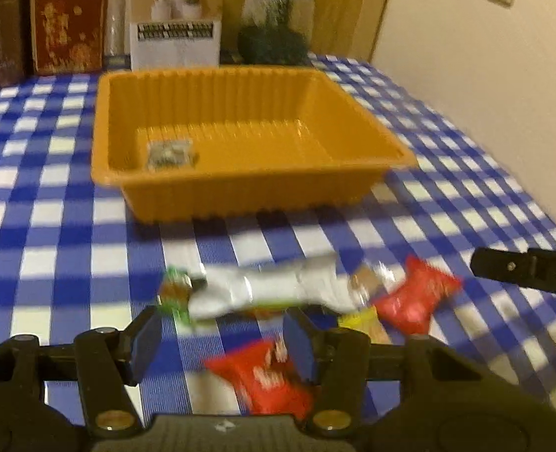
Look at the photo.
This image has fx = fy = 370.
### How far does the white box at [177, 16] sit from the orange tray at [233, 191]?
13.0in

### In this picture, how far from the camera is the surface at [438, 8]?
22.7in

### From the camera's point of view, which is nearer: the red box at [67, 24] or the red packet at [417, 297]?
The red packet

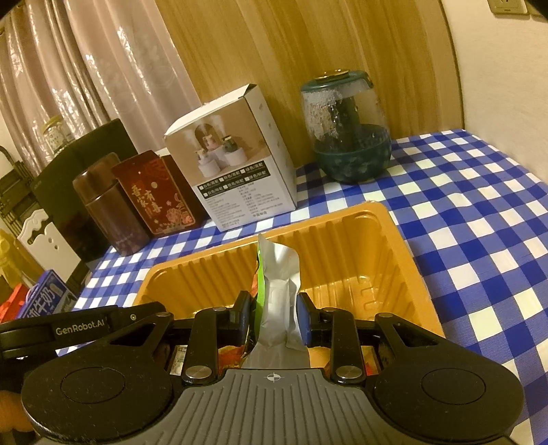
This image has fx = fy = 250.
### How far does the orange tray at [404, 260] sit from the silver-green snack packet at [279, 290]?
3.7in

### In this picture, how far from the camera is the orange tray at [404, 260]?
6.4in

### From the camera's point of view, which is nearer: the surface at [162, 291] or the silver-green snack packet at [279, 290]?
The silver-green snack packet at [279, 290]

